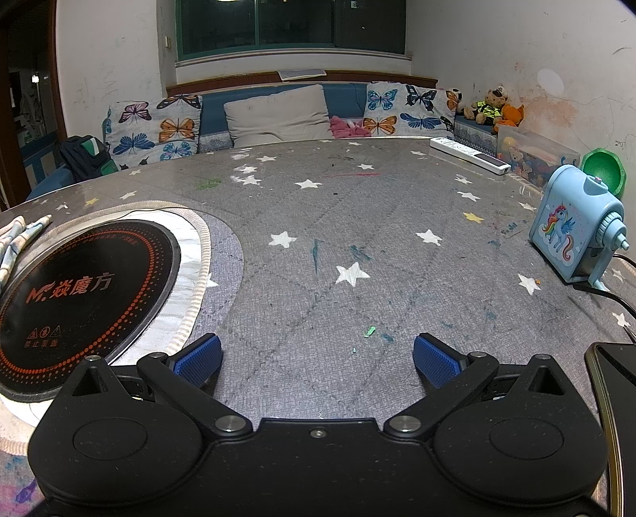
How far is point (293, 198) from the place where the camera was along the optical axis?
1.003ft

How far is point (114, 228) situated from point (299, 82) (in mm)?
1797

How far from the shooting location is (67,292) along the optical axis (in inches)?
7.56

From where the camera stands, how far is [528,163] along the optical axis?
1.17 meters

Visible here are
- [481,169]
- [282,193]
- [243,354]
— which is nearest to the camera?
[243,354]

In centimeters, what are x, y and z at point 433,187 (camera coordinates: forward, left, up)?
(33.9, -13.9, 9.7)

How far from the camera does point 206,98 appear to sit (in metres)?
1.45

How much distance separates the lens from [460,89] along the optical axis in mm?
1751

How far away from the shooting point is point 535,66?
1052 mm

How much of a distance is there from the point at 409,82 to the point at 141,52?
6.516 ft

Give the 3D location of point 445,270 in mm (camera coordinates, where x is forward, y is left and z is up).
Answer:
(211, -94, -3)

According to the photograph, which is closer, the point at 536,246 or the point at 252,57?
the point at 536,246

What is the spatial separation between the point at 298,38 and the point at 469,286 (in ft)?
8.90

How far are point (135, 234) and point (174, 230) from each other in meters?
0.05

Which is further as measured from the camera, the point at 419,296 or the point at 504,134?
the point at 504,134

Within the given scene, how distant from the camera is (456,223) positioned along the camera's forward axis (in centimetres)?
26.7

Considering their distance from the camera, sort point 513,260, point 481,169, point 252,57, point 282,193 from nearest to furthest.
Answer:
point 513,260, point 282,193, point 481,169, point 252,57

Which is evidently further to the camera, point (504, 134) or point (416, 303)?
point (504, 134)

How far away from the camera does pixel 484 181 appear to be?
14.55 inches

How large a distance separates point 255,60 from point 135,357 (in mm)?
2438

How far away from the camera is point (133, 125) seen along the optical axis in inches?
51.54

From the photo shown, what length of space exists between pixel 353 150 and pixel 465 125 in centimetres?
160.7

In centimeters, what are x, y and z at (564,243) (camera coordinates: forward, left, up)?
(18.9, -20.7, 2.0)
